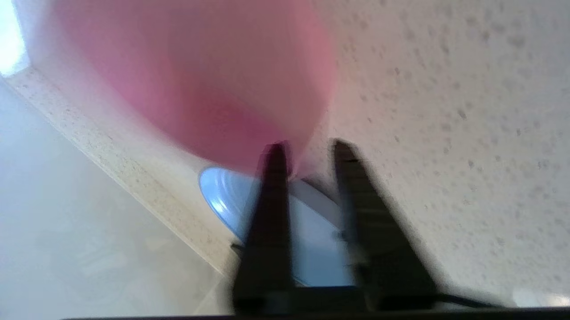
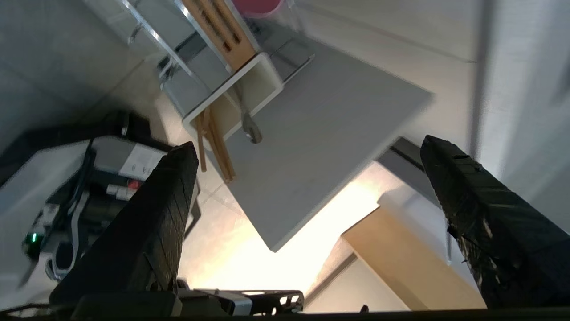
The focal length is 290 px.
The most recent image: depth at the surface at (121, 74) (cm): 81.5
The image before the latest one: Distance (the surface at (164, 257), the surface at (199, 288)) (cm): 9.7
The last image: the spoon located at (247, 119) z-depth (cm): 43.8
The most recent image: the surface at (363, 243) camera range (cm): 213.1
